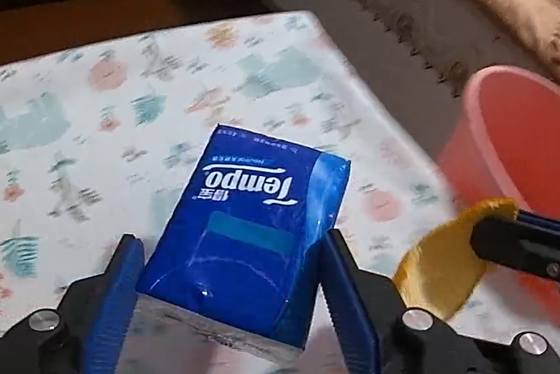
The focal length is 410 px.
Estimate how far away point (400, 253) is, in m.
0.202
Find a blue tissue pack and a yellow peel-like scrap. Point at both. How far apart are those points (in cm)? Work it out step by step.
Blue tissue pack: at (231, 266), depth ≈ 11.2 cm
Yellow peel-like scrap: at (439, 272), depth ≈ 13.7 cm
Gap across the image ≈ 8.1 cm
Depth gap = 13.7 - 11.2 = 2.5 cm
Straight-line distance = sqrt(gap across the image^2 + depth gap^2) = sqrt(8.1^2 + 2.5^2) = 8.5 cm
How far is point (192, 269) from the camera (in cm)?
11.2
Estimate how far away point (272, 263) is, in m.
0.113
